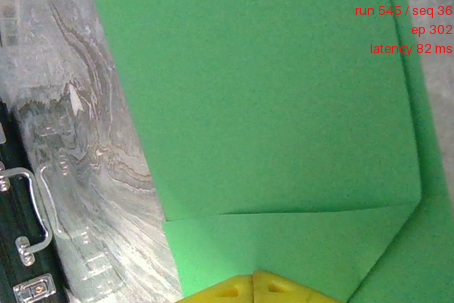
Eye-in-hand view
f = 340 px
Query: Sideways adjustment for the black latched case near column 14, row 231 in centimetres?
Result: The left-right offset of the black latched case near column 14, row 231 with respect to the end effector is 28.4 cm left.
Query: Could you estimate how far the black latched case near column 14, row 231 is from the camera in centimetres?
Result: The camera depth at the black latched case near column 14, row 231 is 39.9 cm.
